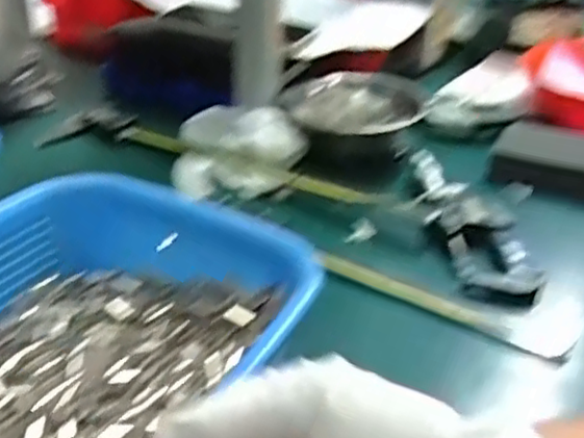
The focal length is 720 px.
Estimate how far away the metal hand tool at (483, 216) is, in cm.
55.1
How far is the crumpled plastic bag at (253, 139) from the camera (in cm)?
64.7
